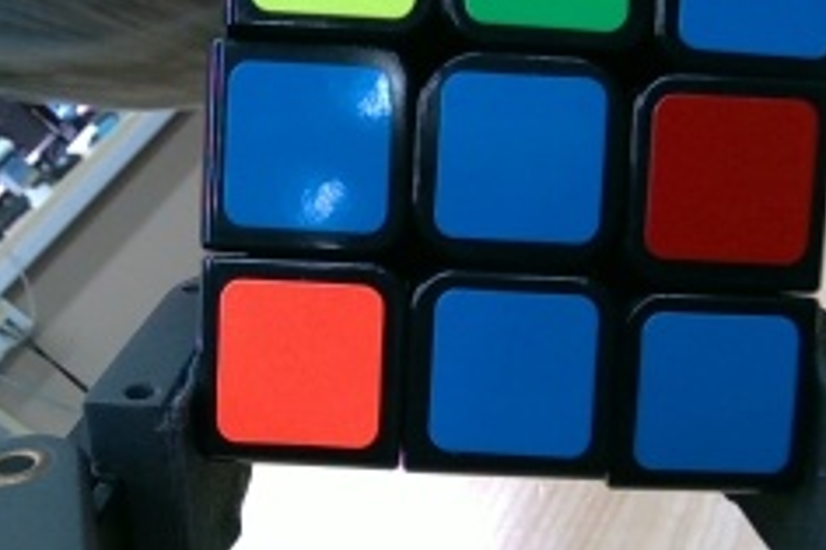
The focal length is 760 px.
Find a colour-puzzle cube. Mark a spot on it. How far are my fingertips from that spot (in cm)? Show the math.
Where the fingertips would meet: pixel (465, 321), depth ≈ 11.2 cm
Colour-puzzle cube: pixel (526, 68), depth ≈ 7.4 cm
Ahead = object depth − fingertip depth = 7.4 − 11.2 = -3.8 cm
Right of the fingertips ≈ 0.3 cm
Down from the fingertips ≈ -2.5 cm
Distance = √(ahead² + right² + down²) = √((-3.8)² + 0.3² + (-2.5)²) = 4.6 cm
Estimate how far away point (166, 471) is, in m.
0.075
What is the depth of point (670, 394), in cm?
7.8
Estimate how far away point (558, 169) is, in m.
0.075
